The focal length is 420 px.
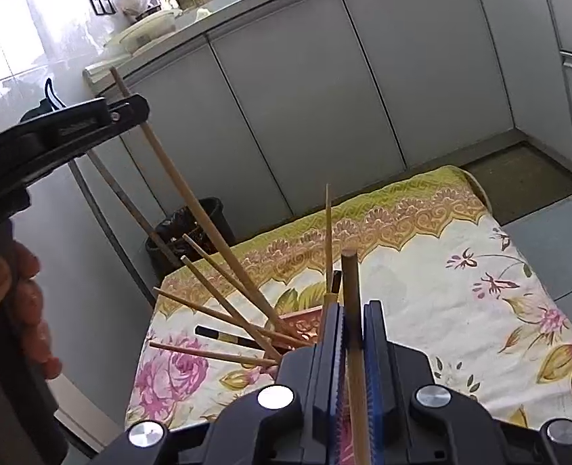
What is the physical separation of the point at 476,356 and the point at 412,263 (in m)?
0.192

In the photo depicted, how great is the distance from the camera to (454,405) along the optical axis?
73mm

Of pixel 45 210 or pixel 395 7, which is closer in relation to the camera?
pixel 45 210

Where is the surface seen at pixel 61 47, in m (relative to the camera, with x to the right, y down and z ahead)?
(-0.708, -0.540, 1.053)

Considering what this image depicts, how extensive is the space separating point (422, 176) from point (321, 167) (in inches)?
23.45

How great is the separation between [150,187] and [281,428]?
4.425 ft

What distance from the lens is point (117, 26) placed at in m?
1.454

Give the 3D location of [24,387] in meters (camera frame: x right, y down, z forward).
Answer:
(-0.117, 0.067, 0.147)

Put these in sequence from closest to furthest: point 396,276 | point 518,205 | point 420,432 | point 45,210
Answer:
point 420,432
point 396,276
point 45,210
point 518,205

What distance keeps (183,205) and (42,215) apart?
0.577 metres

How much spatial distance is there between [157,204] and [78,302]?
572 mm

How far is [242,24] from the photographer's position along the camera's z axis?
1085 mm

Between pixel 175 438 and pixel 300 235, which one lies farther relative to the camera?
pixel 300 235

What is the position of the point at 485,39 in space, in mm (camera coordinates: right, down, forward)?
(590, -592, 1069)

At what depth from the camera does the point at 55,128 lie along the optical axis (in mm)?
147

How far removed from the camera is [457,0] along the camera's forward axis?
1.016m

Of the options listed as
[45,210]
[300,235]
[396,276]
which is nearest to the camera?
[396,276]

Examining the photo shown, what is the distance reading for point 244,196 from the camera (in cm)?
134.8

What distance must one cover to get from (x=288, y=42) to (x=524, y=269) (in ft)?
3.056

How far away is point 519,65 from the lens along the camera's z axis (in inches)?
38.56

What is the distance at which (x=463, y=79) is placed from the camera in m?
1.139

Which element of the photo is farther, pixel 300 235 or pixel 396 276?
pixel 300 235

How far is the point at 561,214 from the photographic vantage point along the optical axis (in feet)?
2.950
